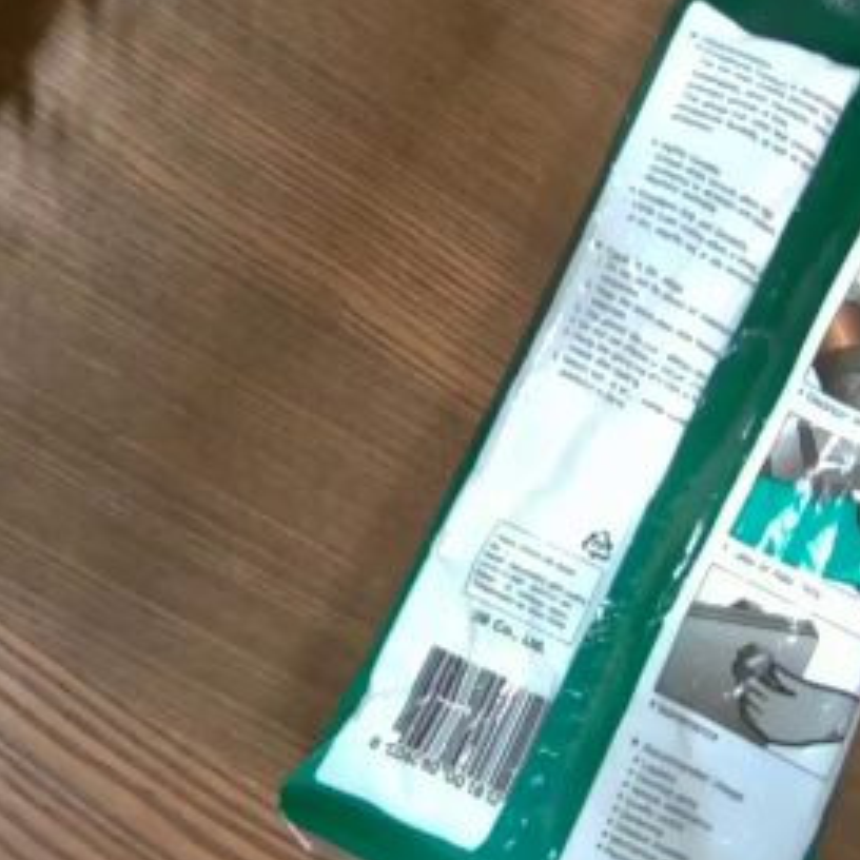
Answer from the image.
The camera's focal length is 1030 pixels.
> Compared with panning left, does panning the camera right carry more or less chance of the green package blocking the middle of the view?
more
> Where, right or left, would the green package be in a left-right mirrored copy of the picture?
left
